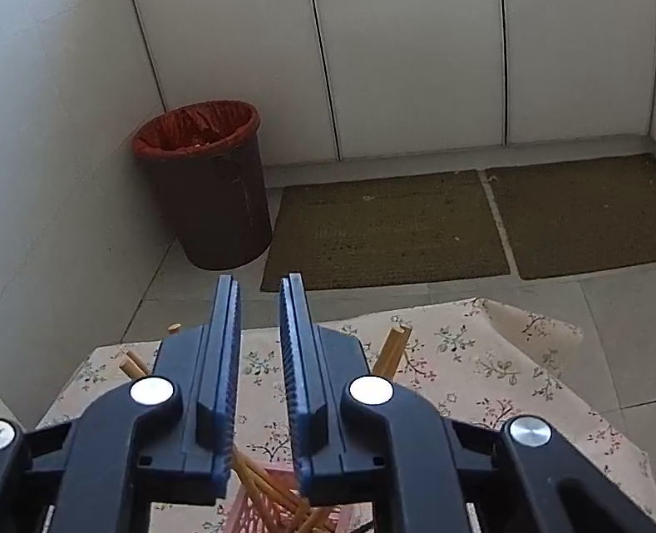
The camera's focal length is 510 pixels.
In this image, the depth of pixel [375, 482] is roughly 7.5 cm.
The range from the camera to pixel [505, 354] is 49.1 cm.
Pixel [16, 439] lies at roughly 6.5 cm from the camera.
